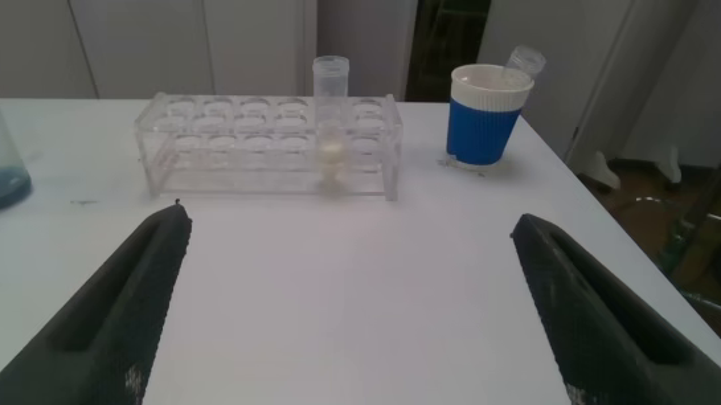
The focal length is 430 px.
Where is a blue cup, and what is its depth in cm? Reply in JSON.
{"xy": [491, 91], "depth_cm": 39.5}
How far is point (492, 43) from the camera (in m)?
1.43
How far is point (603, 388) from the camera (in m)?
0.08
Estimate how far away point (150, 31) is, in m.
1.27
